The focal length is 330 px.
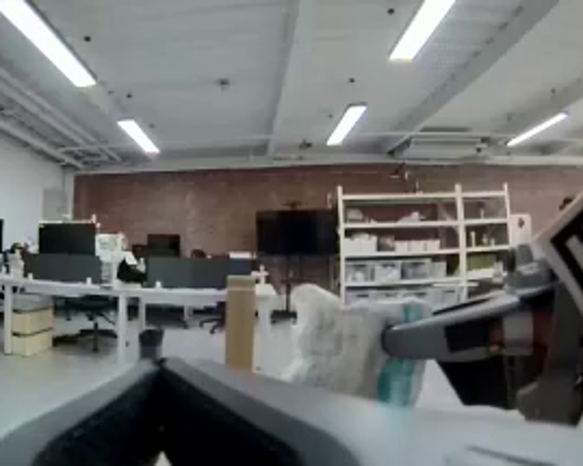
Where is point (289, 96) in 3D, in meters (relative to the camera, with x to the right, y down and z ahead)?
(0.043, -1.515, 3.624)

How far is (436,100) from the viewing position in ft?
13.393

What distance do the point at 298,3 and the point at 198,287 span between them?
2224mm

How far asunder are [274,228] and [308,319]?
4.957m

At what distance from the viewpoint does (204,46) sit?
8.496 ft

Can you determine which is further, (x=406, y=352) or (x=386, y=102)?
(x=386, y=102)

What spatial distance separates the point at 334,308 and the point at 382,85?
4.032 meters

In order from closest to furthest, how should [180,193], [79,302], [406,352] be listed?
[406,352], [79,302], [180,193]

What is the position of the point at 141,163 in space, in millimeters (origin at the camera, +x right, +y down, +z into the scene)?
(-2397, -1162, 4928)

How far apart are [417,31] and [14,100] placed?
4018mm

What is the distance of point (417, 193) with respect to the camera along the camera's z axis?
5514 mm

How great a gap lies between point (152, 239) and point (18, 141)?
2609 millimetres

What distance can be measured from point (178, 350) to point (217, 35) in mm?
3061

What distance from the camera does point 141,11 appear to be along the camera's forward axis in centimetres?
197.2

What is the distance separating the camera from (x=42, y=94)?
8.710 feet

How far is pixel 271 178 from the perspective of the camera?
5.374m

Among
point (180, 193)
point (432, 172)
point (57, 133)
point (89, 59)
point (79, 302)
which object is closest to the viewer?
point (89, 59)

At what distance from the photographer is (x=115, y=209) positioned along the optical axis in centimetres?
480.2

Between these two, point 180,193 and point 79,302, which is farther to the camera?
point 180,193

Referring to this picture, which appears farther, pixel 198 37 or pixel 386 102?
pixel 386 102

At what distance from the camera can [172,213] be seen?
4981mm

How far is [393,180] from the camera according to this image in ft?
18.832

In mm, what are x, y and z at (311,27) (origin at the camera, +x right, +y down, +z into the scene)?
(254, -1579, 2406)
